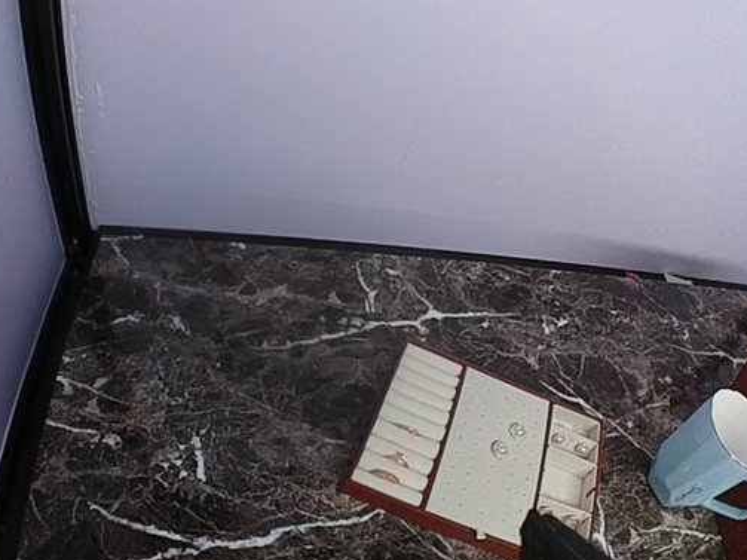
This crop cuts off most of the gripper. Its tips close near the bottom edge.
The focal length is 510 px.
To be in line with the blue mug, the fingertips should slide 0.339 m to the right.
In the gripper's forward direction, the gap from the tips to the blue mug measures 0.161 m.
